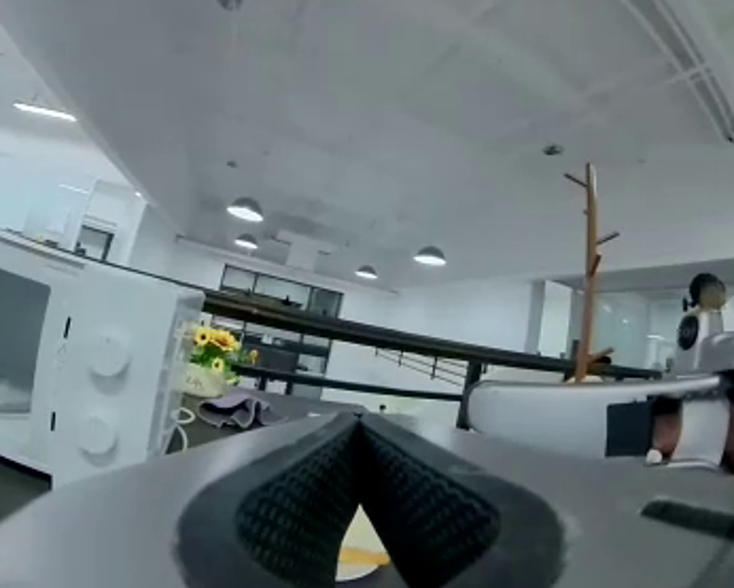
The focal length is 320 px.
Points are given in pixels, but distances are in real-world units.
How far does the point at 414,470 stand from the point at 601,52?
3.50m

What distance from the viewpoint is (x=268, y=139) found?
12.634 feet

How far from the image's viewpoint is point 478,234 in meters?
5.23

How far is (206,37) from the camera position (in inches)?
90.46

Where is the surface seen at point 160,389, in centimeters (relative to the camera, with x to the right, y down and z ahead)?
(-20.1, 9.8, 27.8)

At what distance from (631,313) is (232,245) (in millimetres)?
7367

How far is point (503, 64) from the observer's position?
95.56 inches

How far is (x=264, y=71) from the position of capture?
278.4 cm

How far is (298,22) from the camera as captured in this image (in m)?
2.24

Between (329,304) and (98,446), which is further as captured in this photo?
(329,304)

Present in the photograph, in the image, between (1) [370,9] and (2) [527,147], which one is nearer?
(1) [370,9]

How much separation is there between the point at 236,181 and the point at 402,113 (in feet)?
10.03

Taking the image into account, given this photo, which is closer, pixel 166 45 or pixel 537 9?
pixel 537 9

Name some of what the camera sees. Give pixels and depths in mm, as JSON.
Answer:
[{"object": "microwave", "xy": [109, 374], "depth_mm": 233}]

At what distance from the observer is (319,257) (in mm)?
6374

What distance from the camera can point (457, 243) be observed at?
5.58 metres

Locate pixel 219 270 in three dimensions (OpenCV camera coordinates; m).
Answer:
(-2.961, -0.435, 6.064)

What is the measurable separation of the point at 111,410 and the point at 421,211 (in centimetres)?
530.4
